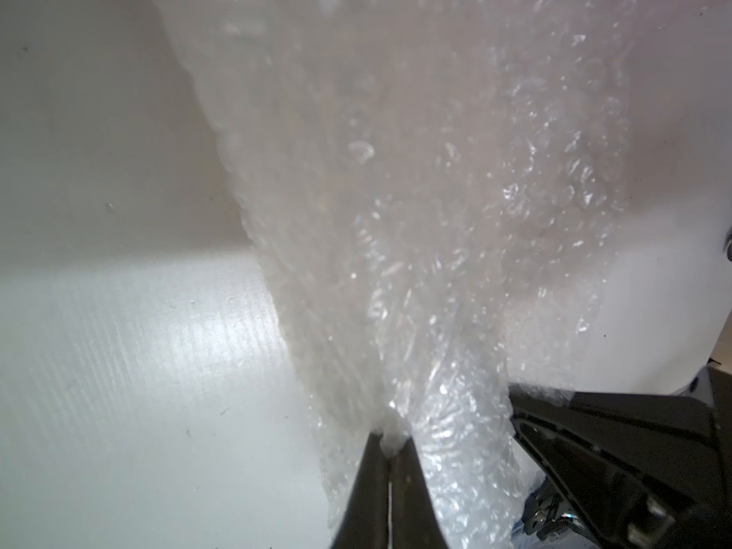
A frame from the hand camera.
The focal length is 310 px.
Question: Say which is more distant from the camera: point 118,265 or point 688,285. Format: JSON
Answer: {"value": "point 688,285"}

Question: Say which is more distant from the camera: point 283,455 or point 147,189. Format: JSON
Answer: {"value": "point 283,455"}

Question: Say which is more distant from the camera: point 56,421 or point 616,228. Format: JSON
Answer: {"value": "point 616,228"}

